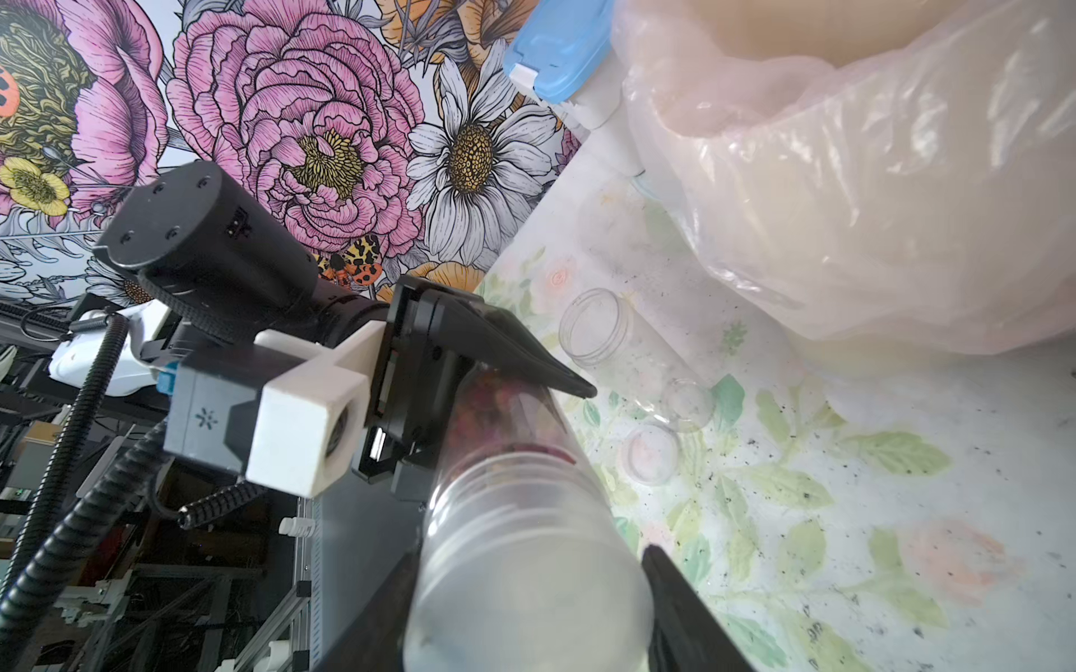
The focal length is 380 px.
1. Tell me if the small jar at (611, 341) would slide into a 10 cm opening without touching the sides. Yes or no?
yes
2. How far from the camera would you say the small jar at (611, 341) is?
Its depth is about 25.0 cm.
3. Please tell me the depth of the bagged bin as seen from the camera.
The bagged bin sits about 10.8 cm away.
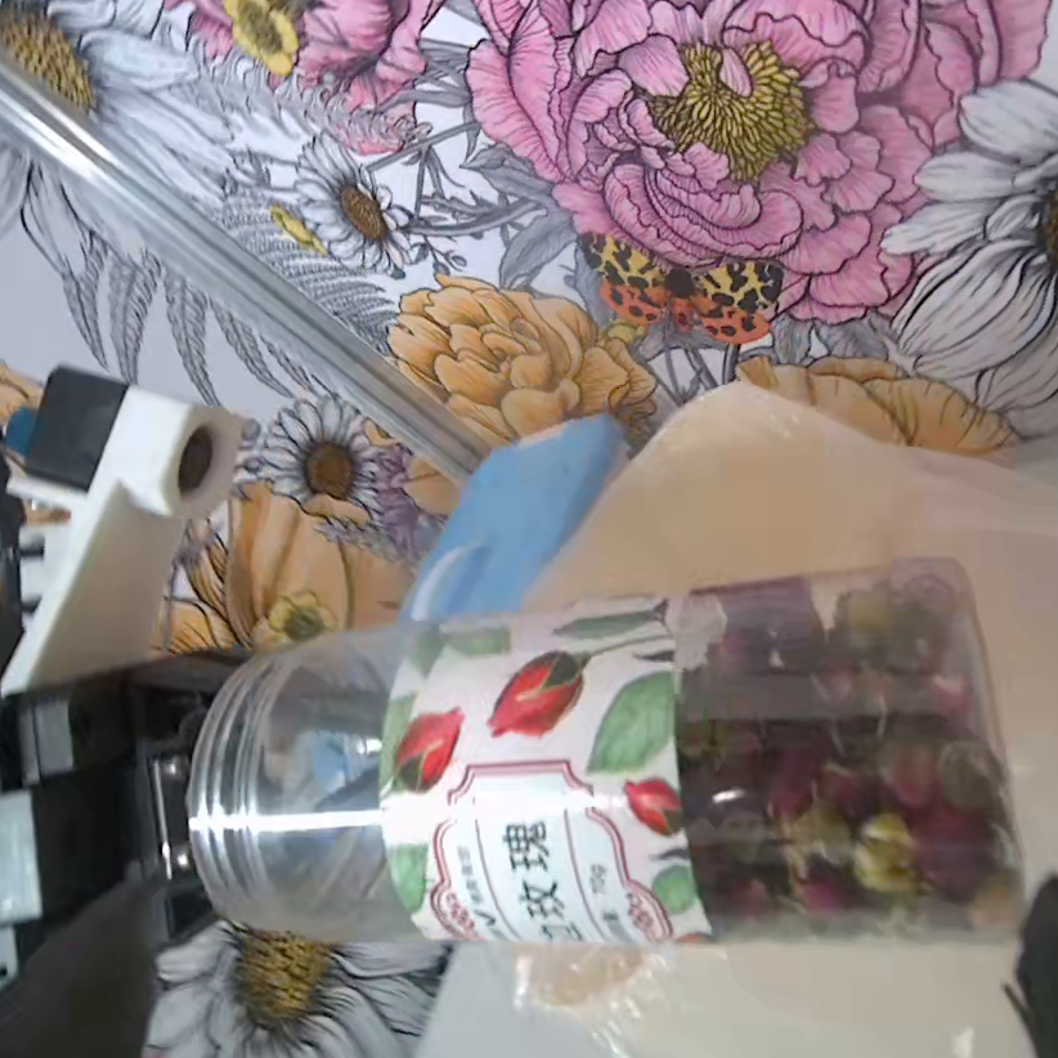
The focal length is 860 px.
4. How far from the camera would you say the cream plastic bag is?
Its depth is about 24.6 cm.
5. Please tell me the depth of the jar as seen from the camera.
The jar sits about 14.7 cm away.
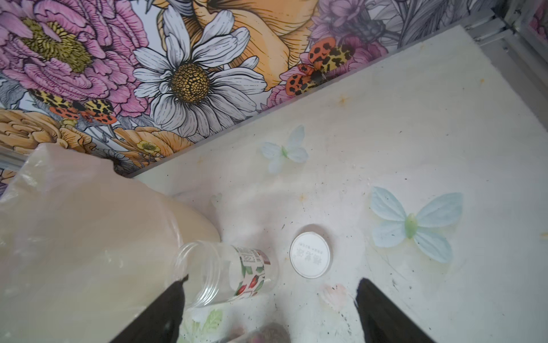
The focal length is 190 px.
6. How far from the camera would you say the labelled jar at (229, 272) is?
Its depth is about 22.2 cm.
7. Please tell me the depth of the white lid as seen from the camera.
The white lid sits about 30.2 cm away.
